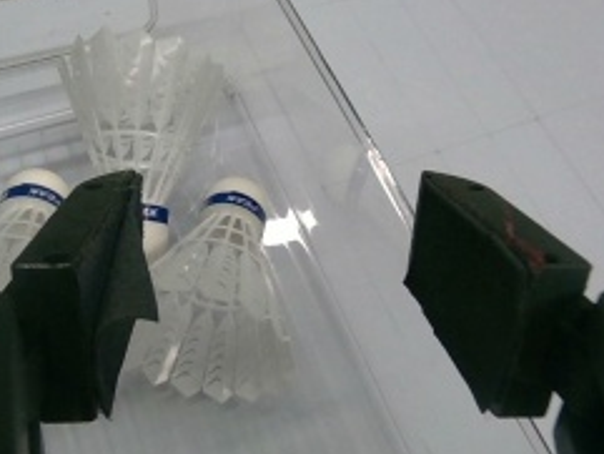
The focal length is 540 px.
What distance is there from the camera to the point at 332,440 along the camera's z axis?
199 millimetres

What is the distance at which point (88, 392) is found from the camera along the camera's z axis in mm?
79

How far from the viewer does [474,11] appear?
315 mm

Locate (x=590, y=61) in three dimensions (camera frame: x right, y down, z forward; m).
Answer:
(0.156, -0.090, 0.315)

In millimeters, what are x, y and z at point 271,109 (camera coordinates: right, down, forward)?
(-15, -56, 260)

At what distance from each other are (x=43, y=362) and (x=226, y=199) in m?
0.127

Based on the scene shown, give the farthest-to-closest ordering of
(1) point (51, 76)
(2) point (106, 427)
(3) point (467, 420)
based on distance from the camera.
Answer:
1. (1) point (51, 76)
2. (3) point (467, 420)
3. (2) point (106, 427)

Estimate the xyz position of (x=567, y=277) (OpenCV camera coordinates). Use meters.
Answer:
(0.038, 0.007, 0.081)

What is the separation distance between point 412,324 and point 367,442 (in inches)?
2.01

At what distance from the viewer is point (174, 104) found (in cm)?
20.1

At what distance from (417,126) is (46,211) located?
175 mm

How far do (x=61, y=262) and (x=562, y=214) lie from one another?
0.245 metres

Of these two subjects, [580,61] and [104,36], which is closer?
[104,36]

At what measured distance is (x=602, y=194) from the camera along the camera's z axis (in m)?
0.275

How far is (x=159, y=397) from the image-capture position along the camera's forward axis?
0.192m

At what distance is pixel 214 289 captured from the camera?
0.186 meters

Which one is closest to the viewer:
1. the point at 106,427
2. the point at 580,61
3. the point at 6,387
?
the point at 6,387

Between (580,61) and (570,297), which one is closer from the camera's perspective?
(570,297)

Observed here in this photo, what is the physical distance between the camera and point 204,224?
195 millimetres

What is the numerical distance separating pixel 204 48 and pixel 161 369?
6.28 inches

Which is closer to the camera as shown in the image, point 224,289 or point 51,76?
point 224,289

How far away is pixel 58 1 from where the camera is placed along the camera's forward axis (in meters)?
0.264

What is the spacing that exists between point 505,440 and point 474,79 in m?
0.178
